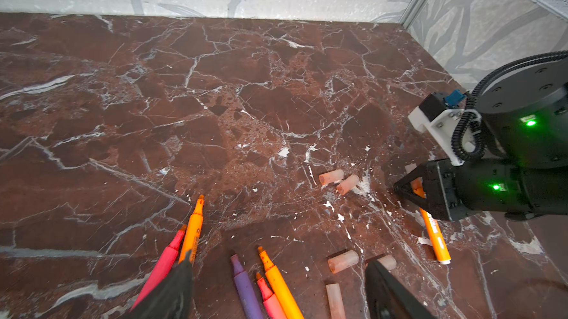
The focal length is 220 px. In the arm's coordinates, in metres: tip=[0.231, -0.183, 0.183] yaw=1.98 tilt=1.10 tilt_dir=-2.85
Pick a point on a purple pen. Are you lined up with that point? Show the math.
Purple pen: at (249, 294)
Going straight down, the gripper lands at: (242, 299)
Gap right in the image: about 0.006 m
Gap up in the image: about 0.005 m
Image right, in the arm's axes = (cos(yaw), sin(yaw)) = (cos(1.98), sin(1.98)) = (-0.398, 0.917)
Image up, in the arm's axes = (-sin(yaw), cos(yaw)) = (-0.917, -0.398)
Move = gap right * image right + gap up * image up = 0.006 * (-0.398, 0.917) + 0.005 * (-0.917, -0.398) = (-0.007, 0.004) m
Target = tip + move = (0.231, -0.183) + (-0.007, 0.004) = (0.224, -0.179) m
Distance to move = sqrt((-0.007)^2 + 0.004^2) = 0.008 m
Lined up (within 0.02 m)? 0.008 < 0.02, so yes
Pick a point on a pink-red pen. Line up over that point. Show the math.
Pink-red pen: at (272, 305)
Going straight down, the gripper lands at: (242, 299)
Gap right in the image: about 0.031 m
Gap up in the image: about -0.005 m
Image right, in the arm's axes = (cos(yaw), sin(yaw)) = (cos(1.98), sin(1.98)) = (-0.398, 0.917)
Image up, in the arm's axes = (-sin(yaw), cos(yaw)) = (-0.917, -0.398)
Move = gap right * image right + gap up * image up = 0.031 * (-0.398, 0.917) + (-0.005) * (-0.917, -0.398) = (-0.008, 0.030) m
Target = tip + move = (0.231, -0.183) + (-0.008, 0.030) = (0.223, -0.153) m
Distance to move = sqrt((-0.008)^2 + 0.030^2) = 0.031 m
Lined up to begin with (within 0.02 m)? 0.031 >= 0.02, so no
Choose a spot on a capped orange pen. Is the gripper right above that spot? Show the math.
Capped orange pen: at (433, 235)
Going straight down, the gripper lands at: (242, 299)
Gap right in the image: about 0.260 m
Gap up in the image: about 0.070 m
Image right, in the arm's axes = (cos(yaw), sin(yaw)) = (cos(1.98), sin(1.98)) = (-0.398, 0.917)
Image up, in the arm's axes = (-sin(yaw), cos(yaw)) = (-0.917, -0.398)
Move = gap right * image right + gap up * image up = 0.260 * (-0.398, 0.917) + 0.070 * (-0.917, -0.398) = (-0.168, 0.211) m
Target = tip + move = (0.231, -0.183) + (-0.168, 0.211) = (0.063, 0.028) m
Distance to move = sqrt((-0.168)^2 + 0.211^2) = 0.270 m
Lined up (within 0.02 m)? 0.270 >= 0.02, so no
